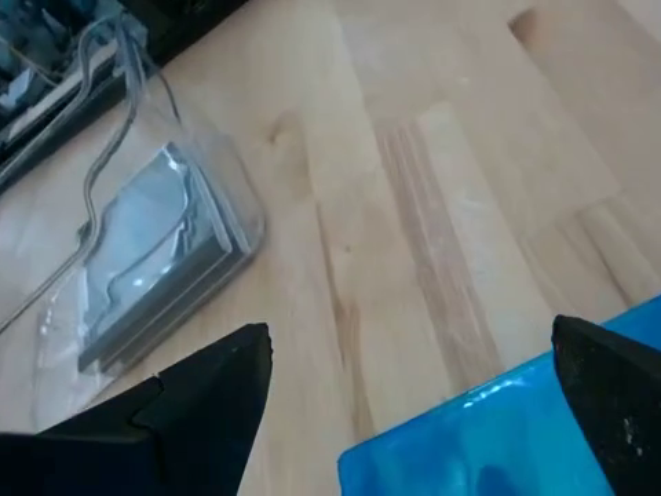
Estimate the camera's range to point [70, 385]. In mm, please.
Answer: 327 mm
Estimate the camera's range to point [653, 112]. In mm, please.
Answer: 176 mm
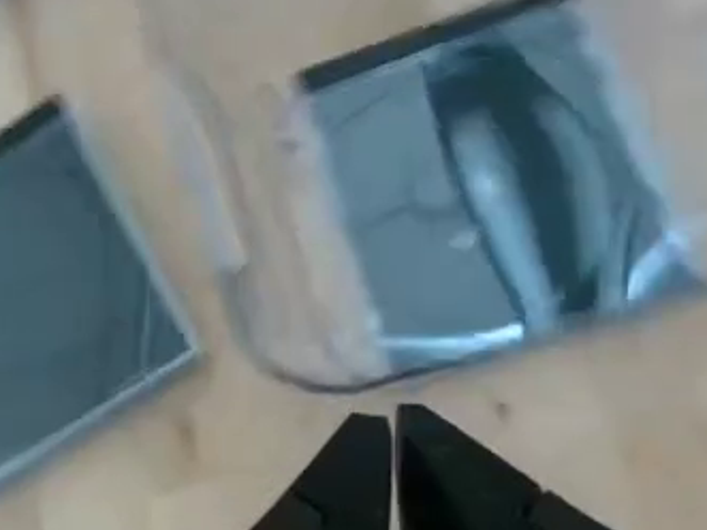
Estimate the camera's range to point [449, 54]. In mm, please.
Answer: 316 mm
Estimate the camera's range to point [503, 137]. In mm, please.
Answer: 302 mm
